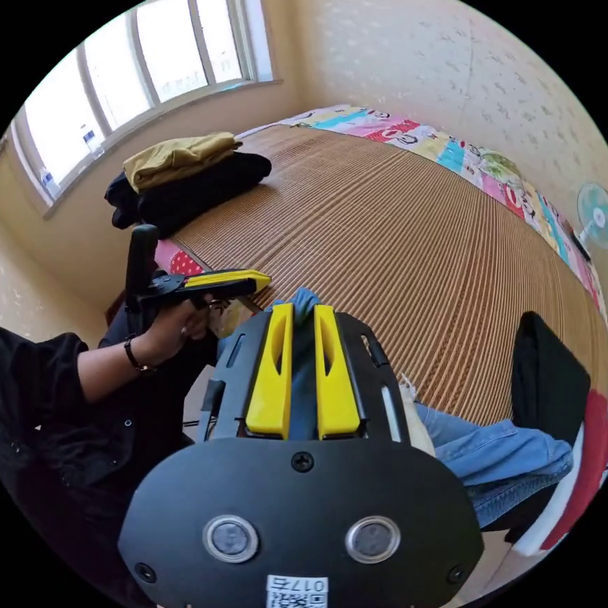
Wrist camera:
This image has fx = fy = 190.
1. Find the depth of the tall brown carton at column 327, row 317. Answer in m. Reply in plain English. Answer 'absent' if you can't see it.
absent
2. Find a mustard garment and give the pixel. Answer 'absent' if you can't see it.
column 176, row 155
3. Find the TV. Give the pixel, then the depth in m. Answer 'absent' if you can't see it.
absent
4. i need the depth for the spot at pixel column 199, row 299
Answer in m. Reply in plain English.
0.220 meters or so.
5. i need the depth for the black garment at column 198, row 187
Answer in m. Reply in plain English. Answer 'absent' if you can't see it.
The black garment at column 198, row 187 sits about 0.371 meters away.
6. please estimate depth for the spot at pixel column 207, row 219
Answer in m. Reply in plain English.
Maybe 0.398 meters.
